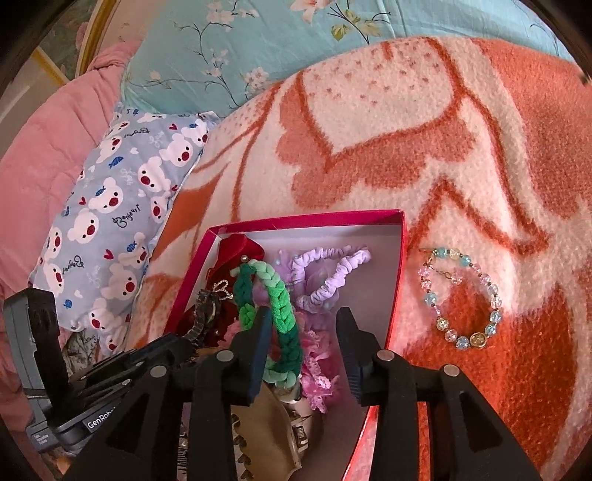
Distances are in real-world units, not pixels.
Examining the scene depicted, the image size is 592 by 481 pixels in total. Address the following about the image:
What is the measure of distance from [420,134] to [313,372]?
215mm

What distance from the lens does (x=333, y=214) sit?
0.161 meters

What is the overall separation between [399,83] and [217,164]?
30.6cm

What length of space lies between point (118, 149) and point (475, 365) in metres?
0.570

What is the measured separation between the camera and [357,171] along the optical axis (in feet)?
0.647

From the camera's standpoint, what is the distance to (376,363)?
0.074 meters

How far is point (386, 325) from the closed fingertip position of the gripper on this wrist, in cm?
5.0

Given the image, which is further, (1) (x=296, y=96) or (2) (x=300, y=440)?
(1) (x=296, y=96)

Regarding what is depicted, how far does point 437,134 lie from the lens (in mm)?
163

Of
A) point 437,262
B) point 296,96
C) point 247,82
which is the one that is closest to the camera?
point 437,262

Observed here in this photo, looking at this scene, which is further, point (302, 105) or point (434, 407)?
point (302, 105)

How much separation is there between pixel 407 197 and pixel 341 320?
0.117 meters

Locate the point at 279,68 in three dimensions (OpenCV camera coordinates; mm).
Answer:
(-34, -294, 272)

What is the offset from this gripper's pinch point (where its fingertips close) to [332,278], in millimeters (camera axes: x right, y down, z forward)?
(18, -22, 6)

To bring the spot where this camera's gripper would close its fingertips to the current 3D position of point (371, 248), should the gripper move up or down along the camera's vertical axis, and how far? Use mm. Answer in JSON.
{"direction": "up", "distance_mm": 40}

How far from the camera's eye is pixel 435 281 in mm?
129

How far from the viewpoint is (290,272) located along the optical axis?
6.46 inches

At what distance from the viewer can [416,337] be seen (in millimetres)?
120

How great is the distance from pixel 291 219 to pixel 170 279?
0.744ft

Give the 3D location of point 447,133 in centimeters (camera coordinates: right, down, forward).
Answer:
(13.7, -11.3, 15.8)

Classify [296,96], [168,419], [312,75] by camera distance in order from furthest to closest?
[296,96] > [312,75] > [168,419]

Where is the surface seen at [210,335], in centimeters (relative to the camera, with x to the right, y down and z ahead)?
(-7.7, 6.9, 17.6)

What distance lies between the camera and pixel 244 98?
339 millimetres

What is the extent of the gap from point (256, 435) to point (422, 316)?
0.121m

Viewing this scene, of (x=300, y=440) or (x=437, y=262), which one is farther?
(x=437, y=262)

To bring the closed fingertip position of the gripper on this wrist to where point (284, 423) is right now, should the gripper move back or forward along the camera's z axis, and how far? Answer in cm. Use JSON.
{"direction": "back", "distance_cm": 3.8}

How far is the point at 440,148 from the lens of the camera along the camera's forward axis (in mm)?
159
